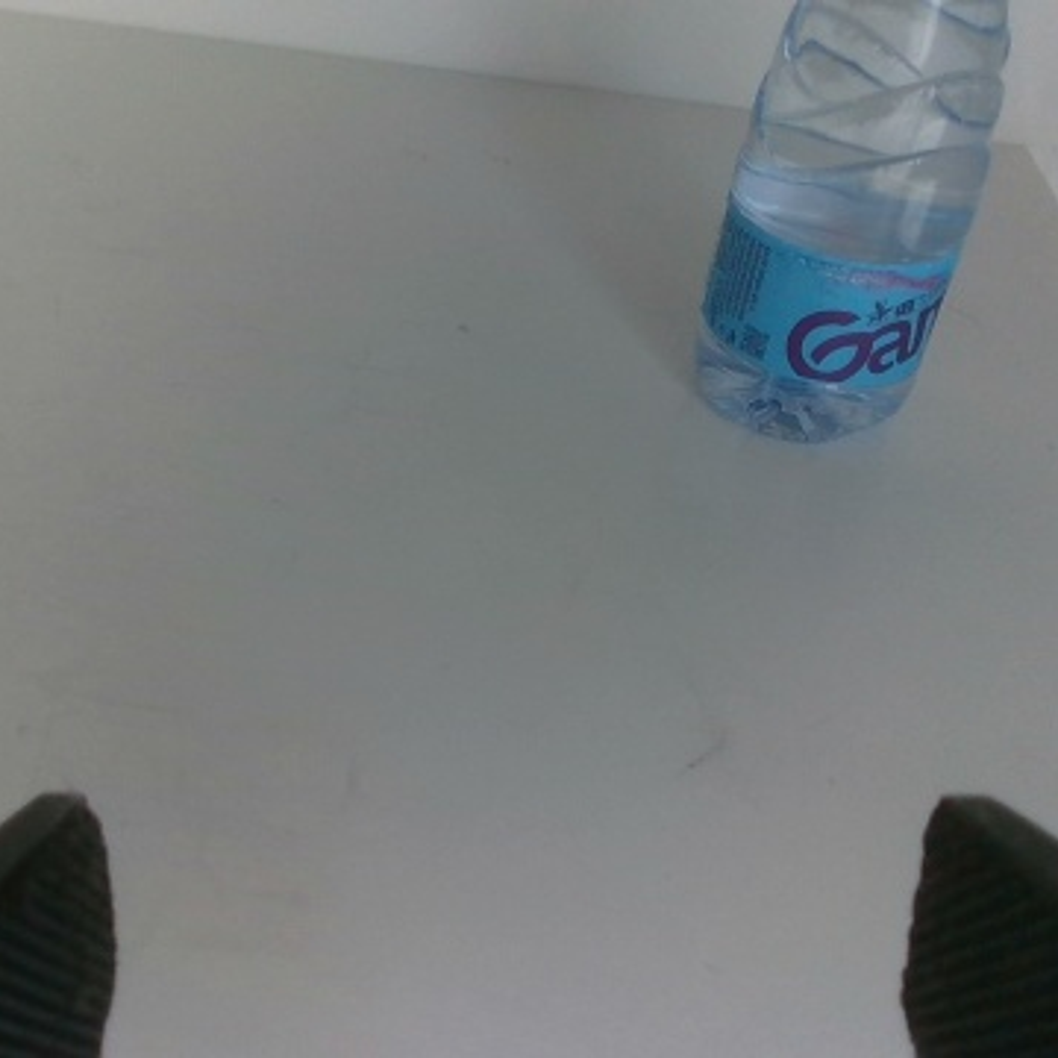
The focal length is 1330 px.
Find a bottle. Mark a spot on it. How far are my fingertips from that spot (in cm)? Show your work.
Where the fingertips would meet: at (522, 881), depth ~ 11.9 cm
Bottle: at (865, 160), depth ~ 34.7 cm
Ahead = object depth - fingertip depth = 34.7 - 11.9 = 22.8 cm
Right of the fingertips ~ 10.2 cm
Down from the fingertips ~ -12.7 cm
Straight-line distance = sqrt(ahead**2 + right**2 + down**2) = sqrt(22.8**2 + 10.2**2 + (-12.7)**2) = 28.0 cm
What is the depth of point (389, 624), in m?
0.32
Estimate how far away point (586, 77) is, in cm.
59.8
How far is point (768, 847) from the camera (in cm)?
28.4
